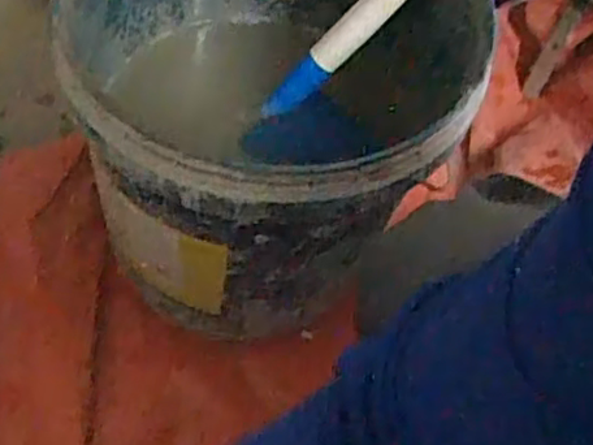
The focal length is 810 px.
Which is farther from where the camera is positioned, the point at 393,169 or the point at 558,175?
the point at 558,175

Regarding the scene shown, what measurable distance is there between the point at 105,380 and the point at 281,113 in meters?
0.284

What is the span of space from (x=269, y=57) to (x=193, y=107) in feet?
0.310

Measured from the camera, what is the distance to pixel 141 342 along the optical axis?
735 mm

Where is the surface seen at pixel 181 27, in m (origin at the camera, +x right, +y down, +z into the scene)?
(-0.110, -0.187, 0.765)

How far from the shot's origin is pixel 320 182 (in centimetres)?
49.9

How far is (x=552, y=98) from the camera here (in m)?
0.974

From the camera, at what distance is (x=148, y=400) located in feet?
2.396

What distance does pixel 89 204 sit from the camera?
0.779 metres

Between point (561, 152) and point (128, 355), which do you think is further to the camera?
point (561, 152)

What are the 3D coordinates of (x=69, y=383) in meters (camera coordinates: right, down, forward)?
(-0.200, 0.141, 0.707)

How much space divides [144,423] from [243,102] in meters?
0.343

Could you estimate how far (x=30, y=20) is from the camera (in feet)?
3.332

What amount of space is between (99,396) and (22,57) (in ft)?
1.735

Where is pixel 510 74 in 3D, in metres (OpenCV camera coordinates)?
(0.256, -0.178, 0.995)

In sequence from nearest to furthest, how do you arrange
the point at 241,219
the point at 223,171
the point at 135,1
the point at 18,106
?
the point at 223,171
the point at 241,219
the point at 135,1
the point at 18,106

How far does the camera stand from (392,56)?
2.242 ft

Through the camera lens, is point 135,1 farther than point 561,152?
No

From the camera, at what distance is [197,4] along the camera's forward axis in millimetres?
754

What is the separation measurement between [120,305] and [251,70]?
0.910ft

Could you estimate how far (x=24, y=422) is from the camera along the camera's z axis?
2.202ft

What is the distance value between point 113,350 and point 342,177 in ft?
1.070

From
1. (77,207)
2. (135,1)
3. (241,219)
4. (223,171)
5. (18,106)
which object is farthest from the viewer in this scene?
(18,106)
